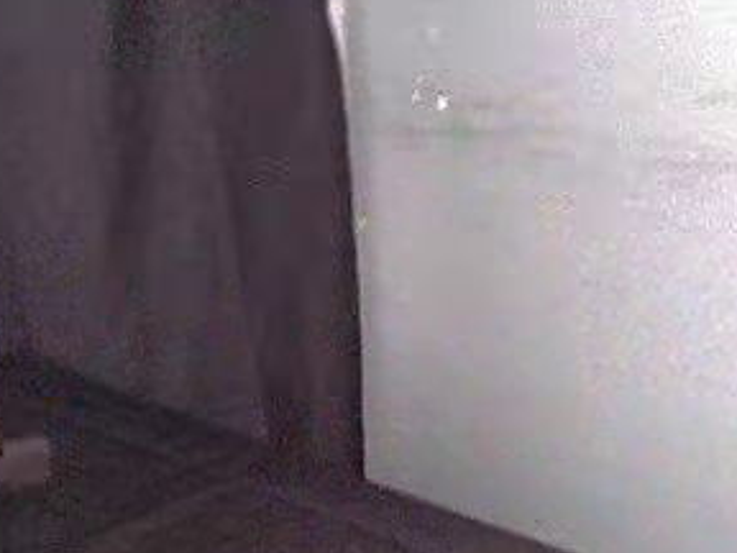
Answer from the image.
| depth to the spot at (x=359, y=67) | 906 millimeters. |
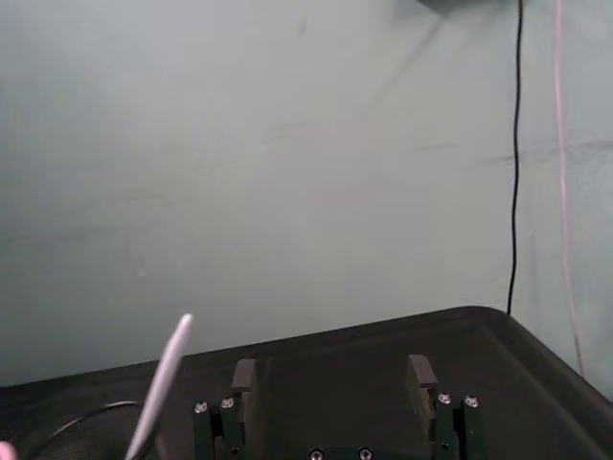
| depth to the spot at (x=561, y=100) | 749 millimeters. |
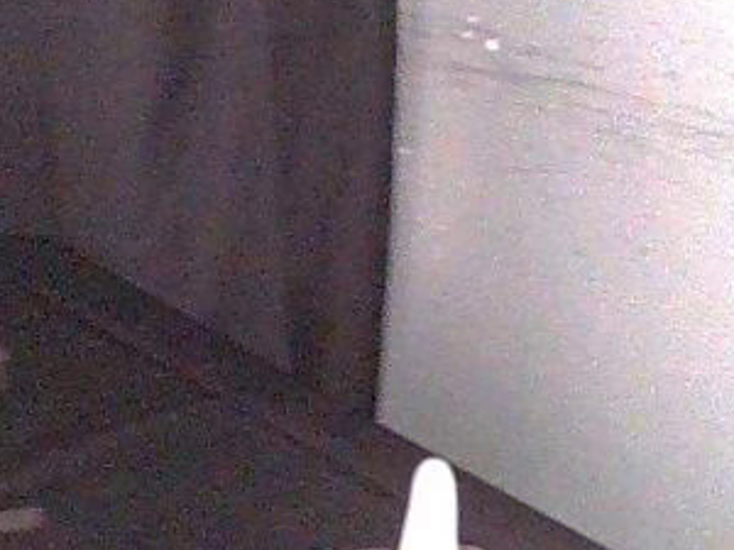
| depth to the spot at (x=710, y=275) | 729 millimeters. |
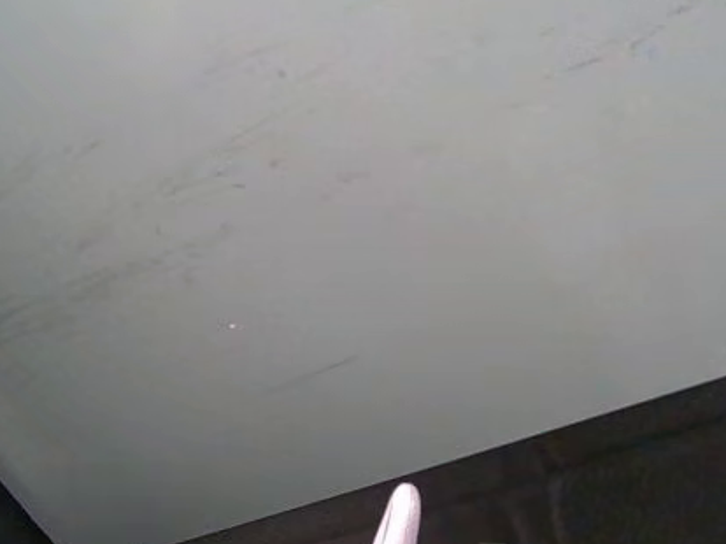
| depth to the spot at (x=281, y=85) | 653 millimeters. |
